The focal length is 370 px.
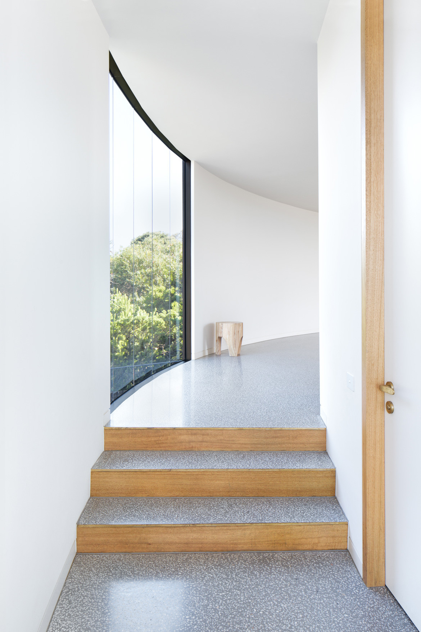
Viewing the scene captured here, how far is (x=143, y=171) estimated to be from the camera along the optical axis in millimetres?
3914

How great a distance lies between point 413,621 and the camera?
56.8 inches

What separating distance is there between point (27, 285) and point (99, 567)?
1.42 meters

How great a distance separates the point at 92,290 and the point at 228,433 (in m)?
1.27

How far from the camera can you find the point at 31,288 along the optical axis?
1.41 m

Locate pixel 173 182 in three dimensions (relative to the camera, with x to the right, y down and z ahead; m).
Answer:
(-0.49, -1.75, 4.88)

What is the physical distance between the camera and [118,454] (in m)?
2.42

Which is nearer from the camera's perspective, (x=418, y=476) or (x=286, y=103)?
(x=418, y=476)

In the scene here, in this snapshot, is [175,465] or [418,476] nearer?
[418,476]

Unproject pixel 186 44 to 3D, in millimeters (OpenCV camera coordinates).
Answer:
(-176, -2022, 2762)

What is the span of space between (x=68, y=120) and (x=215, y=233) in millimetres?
4262

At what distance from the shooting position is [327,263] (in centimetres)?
243

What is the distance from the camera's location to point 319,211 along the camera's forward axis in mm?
2633

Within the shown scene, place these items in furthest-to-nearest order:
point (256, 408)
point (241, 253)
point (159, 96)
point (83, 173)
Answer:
1. point (241, 253)
2. point (159, 96)
3. point (256, 408)
4. point (83, 173)

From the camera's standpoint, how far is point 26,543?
1334mm

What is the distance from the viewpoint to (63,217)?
178 centimetres

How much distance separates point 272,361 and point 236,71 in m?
3.55

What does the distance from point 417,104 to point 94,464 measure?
7.93 ft

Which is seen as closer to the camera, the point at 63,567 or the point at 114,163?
the point at 63,567

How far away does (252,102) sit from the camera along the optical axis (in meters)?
3.63

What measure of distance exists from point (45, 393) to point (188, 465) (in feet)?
3.46

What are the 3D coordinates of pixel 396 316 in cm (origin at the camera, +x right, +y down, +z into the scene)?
(79, 0, 157)

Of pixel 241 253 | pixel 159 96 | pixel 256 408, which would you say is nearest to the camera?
pixel 256 408
